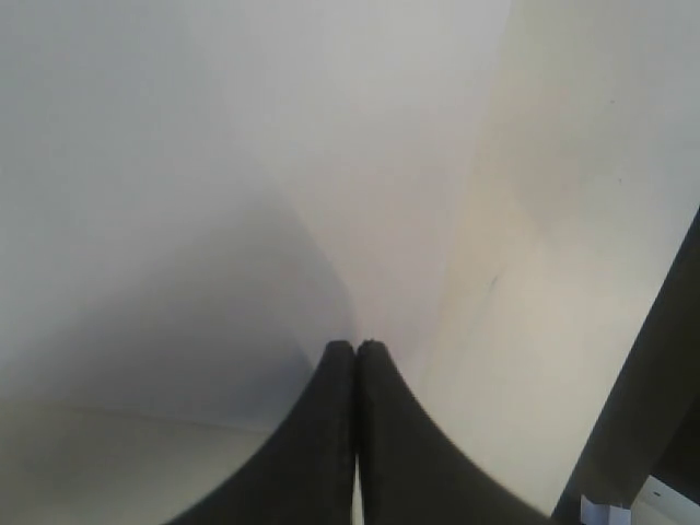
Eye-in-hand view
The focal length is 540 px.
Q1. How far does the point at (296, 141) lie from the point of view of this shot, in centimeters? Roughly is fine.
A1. About 12cm.

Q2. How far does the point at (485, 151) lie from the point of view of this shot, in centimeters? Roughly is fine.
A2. About 16cm.

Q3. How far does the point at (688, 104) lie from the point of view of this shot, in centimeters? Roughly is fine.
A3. About 27cm.

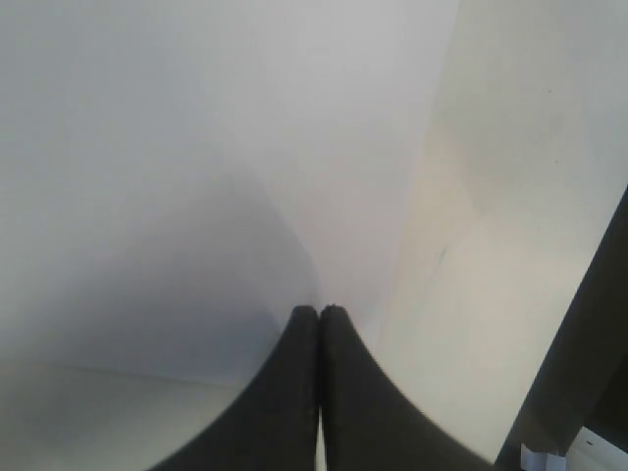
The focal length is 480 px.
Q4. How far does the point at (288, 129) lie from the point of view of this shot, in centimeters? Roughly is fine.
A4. About 12cm.

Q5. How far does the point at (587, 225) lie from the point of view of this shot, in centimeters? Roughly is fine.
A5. About 25cm.

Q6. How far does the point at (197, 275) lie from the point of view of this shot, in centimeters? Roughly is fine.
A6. About 11cm.

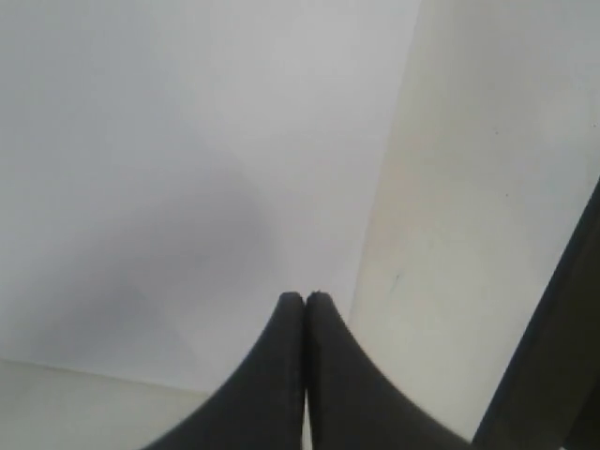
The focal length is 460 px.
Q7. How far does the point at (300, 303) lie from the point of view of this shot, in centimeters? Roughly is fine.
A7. About 11cm.

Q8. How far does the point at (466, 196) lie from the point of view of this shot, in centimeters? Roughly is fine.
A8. About 21cm.

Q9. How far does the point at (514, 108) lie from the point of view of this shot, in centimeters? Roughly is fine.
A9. About 25cm.

